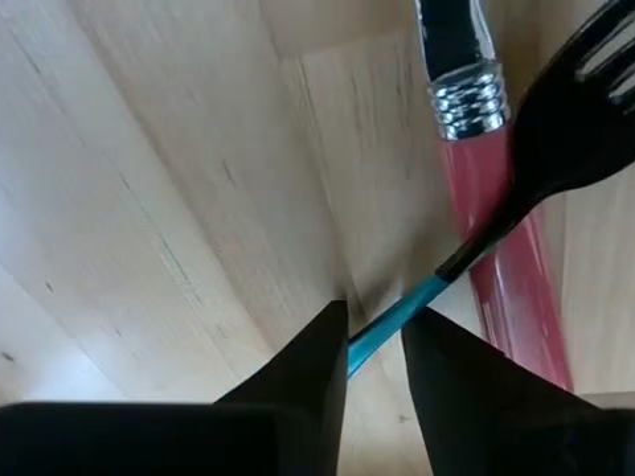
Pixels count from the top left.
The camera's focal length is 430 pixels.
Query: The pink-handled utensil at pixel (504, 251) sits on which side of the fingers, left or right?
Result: right
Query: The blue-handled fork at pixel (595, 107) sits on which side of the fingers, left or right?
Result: right
